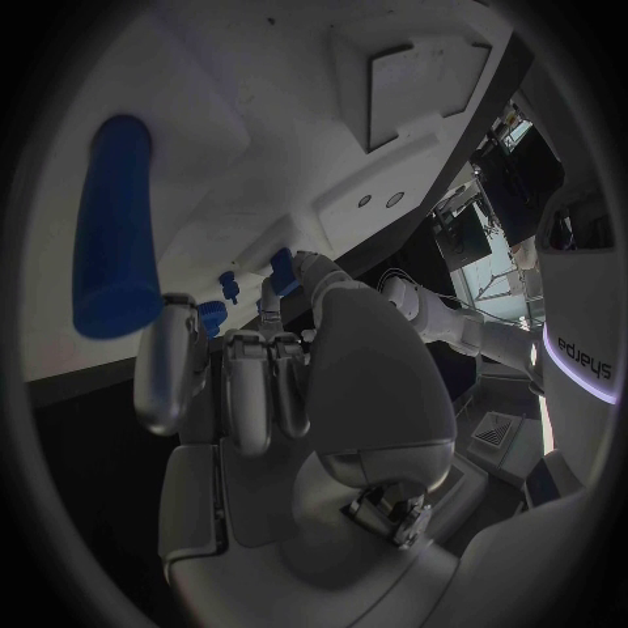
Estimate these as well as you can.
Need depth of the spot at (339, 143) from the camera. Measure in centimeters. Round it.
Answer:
Depth: 8 centimeters.
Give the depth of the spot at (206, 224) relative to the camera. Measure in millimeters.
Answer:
The depth is 80 millimeters.
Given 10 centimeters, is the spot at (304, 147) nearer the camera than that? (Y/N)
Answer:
Y
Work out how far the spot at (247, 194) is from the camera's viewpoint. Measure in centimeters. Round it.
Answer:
I'd say 8 centimeters.
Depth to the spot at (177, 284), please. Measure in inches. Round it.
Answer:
The depth is 4 inches.
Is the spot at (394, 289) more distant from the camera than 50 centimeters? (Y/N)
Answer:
N
